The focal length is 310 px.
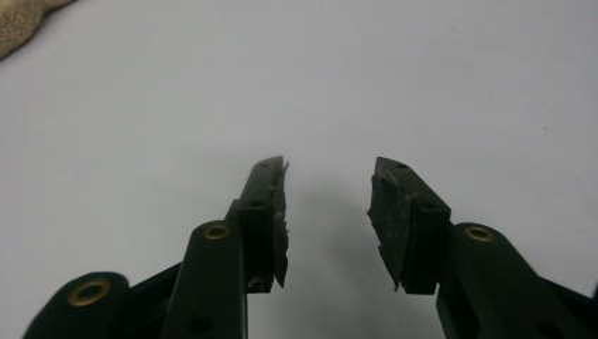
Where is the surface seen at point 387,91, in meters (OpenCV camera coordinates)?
(0.059, -0.052, 0.203)

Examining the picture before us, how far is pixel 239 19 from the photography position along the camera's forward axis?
0.25 m

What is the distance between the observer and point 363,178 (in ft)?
0.55

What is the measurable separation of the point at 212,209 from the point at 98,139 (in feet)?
0.30

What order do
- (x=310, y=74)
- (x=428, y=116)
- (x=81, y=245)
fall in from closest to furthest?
(x=81, y=245) → (x=428, y=116) → (x=310, y=74)

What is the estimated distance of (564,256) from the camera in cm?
14.4

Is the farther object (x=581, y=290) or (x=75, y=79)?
(x=75, y=79)

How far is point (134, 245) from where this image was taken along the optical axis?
0.500 ft

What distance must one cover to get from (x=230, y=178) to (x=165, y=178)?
3.7 cm

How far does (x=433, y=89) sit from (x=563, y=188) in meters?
0.09

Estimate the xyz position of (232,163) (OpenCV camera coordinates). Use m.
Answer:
(-0.038, -0.003, 0.177)

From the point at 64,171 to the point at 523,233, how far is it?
0.823ft

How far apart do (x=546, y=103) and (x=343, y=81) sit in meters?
0.13

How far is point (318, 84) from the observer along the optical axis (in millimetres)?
209

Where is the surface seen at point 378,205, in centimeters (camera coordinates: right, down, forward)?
(2.7, 1.2, 10.3)

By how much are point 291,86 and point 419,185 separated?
0.14 meters

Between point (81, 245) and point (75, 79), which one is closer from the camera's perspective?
point (81, 245)

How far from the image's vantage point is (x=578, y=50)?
220mm

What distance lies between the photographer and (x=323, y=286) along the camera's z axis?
0.14 m

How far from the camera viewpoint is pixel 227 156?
179 millimetres

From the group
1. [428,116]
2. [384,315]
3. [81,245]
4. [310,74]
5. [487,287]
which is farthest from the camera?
[310,74]

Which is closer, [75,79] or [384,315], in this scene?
[384,315]

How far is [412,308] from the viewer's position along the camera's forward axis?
0.439 ft
